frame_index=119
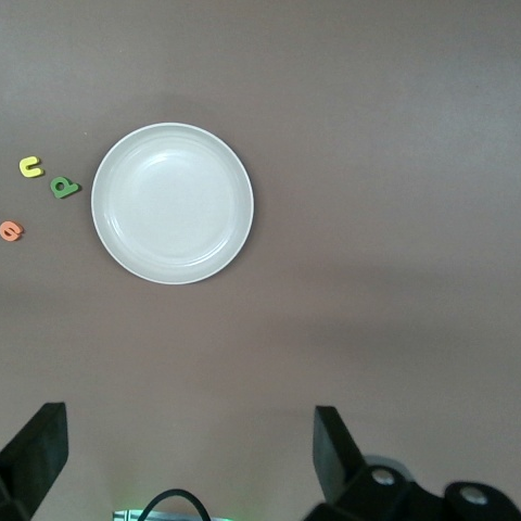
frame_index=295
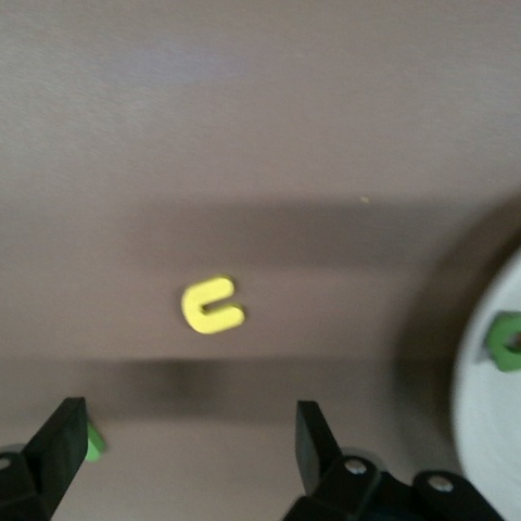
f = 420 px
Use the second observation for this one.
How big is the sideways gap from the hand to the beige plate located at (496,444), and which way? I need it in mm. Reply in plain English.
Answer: Estimate: 144 mm to the right.
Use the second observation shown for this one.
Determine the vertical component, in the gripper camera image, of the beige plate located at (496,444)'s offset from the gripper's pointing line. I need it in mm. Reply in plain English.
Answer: Shift 33 mm down to line up.
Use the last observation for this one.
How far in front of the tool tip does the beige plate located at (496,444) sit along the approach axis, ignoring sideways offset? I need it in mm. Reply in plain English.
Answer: Roughly 32 mm.
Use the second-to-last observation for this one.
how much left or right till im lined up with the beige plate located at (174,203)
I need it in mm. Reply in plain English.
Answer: About 46 mm to the left, I think.
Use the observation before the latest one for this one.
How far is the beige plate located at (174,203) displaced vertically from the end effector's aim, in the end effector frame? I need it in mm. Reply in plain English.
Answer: Looks like 91 mm up.
